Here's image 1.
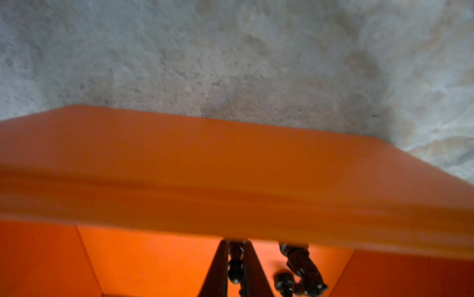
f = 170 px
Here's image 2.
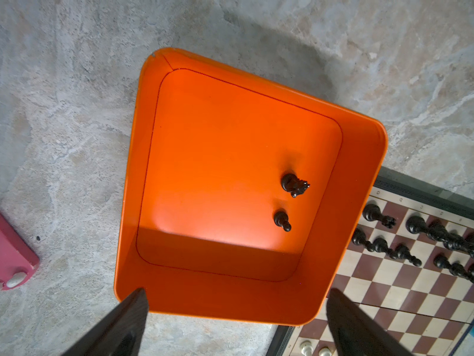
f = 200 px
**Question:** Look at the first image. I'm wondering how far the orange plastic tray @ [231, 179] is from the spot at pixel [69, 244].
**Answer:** 12.9 centimeters

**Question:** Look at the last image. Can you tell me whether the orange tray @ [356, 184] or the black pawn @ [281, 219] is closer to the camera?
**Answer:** The orange tray

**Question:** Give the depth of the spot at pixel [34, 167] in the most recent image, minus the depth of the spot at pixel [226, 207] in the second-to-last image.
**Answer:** 14.5 centimeters

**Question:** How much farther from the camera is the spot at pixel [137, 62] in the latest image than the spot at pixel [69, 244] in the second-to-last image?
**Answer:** 6.7 centimeters

